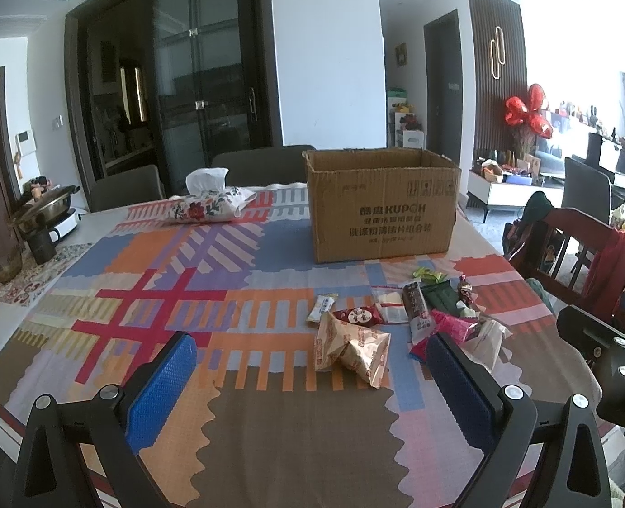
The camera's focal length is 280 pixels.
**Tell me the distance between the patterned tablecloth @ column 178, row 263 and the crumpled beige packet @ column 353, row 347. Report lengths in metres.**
0.36 metres

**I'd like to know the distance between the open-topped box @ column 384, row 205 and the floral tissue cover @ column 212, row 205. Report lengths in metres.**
0.38 metres

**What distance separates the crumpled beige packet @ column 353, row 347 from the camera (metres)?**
0.25 metres

